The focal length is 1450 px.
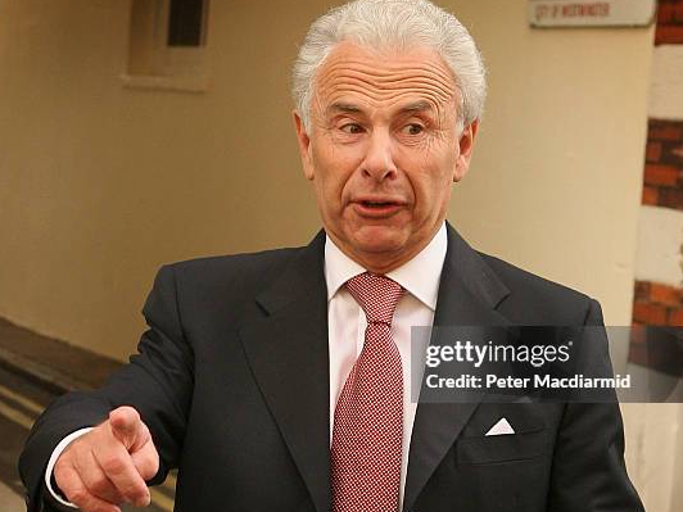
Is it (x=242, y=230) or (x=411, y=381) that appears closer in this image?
(x=411, y=381)

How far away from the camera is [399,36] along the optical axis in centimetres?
233

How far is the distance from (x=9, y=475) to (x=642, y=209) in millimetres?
3708

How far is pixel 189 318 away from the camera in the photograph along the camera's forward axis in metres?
2.46

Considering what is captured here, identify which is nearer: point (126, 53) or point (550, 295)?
point (550, 295)

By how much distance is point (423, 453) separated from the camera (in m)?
2.27

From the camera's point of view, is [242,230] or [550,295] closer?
[550,295]

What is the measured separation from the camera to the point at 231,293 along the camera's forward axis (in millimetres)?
2519

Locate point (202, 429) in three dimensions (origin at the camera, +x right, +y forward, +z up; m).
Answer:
(-0.23, 2.37, -0.28)

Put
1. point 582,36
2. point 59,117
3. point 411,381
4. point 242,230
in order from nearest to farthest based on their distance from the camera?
1. point 411,381
2. point 582,36
3. point 242,230
4. point 59,117

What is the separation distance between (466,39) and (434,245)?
0.35 m

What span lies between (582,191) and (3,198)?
7634 mm

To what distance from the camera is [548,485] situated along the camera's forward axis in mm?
2334

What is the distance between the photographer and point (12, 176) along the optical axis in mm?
12643

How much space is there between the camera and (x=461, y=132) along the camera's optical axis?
2.47 meters

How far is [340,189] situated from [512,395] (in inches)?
17.2

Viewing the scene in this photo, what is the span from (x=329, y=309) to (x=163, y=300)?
289mm

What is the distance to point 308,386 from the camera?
2346 millimetres

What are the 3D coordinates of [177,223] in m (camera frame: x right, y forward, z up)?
(-1.13, 10.03, 0.22)

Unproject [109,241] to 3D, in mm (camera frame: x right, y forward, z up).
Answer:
(-1741, 10882, 106)

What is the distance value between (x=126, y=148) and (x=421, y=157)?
8.47 metres

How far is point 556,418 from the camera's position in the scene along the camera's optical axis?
7.64 ft

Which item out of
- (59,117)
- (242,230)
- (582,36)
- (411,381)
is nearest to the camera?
(411,381)
